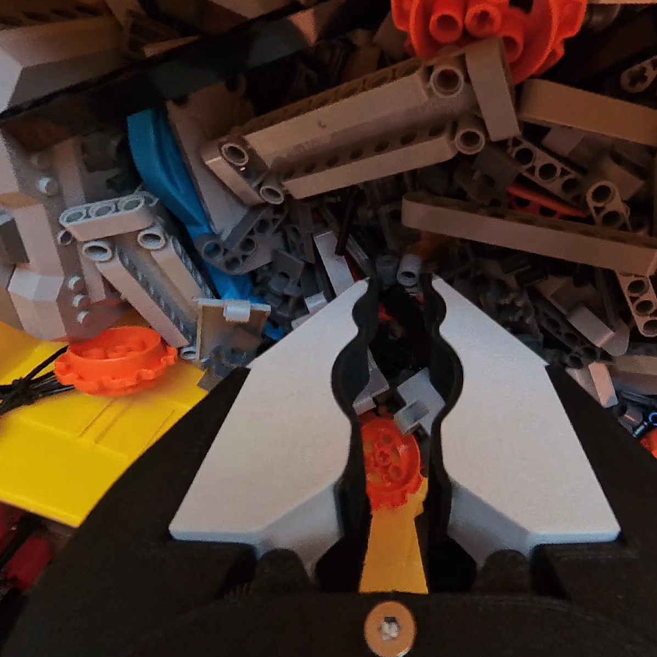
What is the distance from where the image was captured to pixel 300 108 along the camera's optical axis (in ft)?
0.392

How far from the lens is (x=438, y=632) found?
0.049 meters

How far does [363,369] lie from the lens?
112mm

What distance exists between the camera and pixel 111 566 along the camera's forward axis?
0.221 feet

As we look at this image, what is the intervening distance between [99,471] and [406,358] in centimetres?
12.3

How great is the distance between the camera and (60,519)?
0.575 ft

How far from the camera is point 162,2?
0.129 meters

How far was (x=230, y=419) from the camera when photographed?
8.8cm

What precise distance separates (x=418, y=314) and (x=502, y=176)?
58 mm

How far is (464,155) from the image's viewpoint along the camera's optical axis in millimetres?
122

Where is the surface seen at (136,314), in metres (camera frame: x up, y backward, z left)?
(0.007, -0.219, 0.081)

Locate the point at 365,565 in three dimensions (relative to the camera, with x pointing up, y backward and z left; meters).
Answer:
(-0.091, -0.172, -0.017)

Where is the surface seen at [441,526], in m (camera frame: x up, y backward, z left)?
(-0.034, -0.074, -0.021)

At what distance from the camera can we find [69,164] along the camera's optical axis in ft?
0.444
